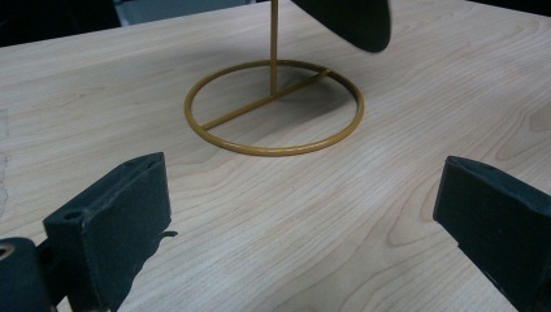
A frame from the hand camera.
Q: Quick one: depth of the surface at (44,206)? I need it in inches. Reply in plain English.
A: The range from the camera to the surface at (44,206) is 6.7 inches.
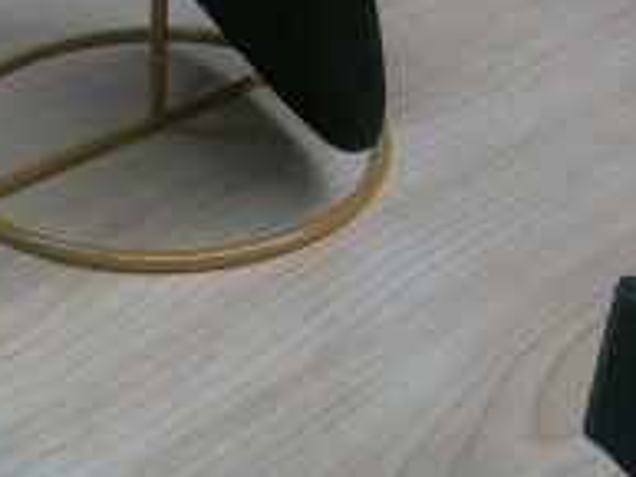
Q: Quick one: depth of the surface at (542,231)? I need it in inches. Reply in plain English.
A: The range from the camera to the surface at (542,231) is 9.0 inches.
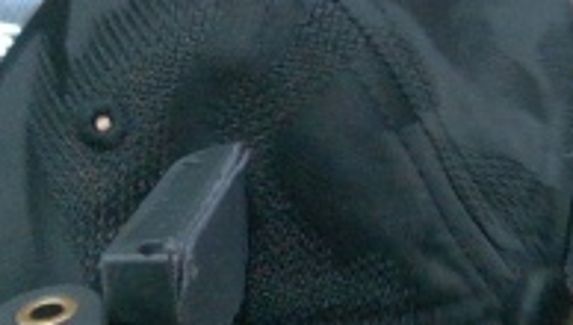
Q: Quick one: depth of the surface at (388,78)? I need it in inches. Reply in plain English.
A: The range from the camera to the surface at (388,78) is 5.1 inches.
